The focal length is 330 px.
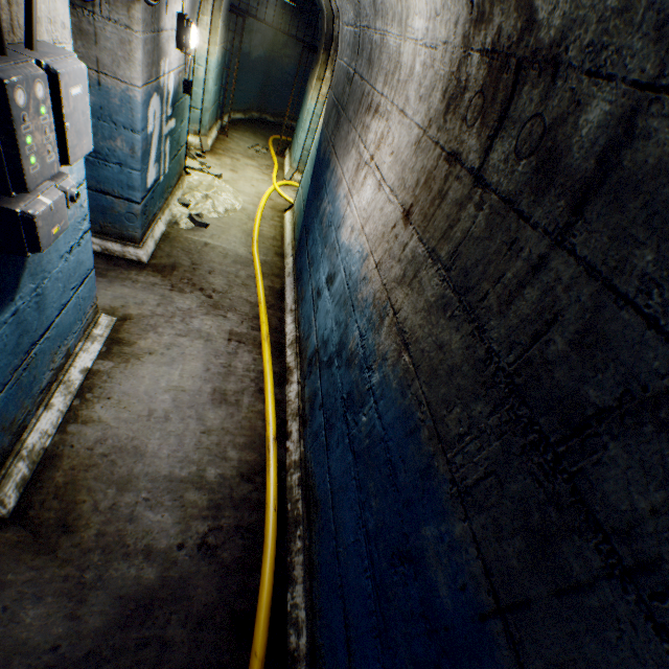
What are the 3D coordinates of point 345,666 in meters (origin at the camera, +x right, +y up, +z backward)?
(0.05, -1.41, -1.42)

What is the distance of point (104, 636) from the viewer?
1.62 metres

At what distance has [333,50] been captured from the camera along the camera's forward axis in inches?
225

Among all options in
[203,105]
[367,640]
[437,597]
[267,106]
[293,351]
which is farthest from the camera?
[267,106]

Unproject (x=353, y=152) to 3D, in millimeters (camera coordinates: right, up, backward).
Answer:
(164, 1542, -2828)

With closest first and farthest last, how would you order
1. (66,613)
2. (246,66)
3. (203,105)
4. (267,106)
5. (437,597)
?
(437,597), (66,613), (203,105), (246,66), (267,106)

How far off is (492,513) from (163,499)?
6.62ft

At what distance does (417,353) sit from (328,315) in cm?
131

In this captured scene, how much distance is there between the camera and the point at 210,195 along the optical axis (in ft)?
16.1

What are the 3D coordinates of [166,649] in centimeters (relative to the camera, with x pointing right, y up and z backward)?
(-84, -157, -167)

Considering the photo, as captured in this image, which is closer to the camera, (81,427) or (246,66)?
(81,427)

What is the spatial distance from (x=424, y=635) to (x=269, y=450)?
1.71 meters

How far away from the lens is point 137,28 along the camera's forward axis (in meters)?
2.40

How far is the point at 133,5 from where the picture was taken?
7.61 feet

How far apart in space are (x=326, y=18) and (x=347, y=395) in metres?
6.48

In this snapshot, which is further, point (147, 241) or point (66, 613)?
point (147, 241)

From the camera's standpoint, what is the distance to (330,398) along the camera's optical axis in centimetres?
220

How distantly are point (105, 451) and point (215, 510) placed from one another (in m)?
0.82

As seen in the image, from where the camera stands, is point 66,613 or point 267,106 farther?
point 267,106

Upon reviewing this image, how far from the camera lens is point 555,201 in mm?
864

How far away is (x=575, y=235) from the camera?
0.80 metres

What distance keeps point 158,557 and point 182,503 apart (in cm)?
30

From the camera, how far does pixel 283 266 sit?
4574 millimetres
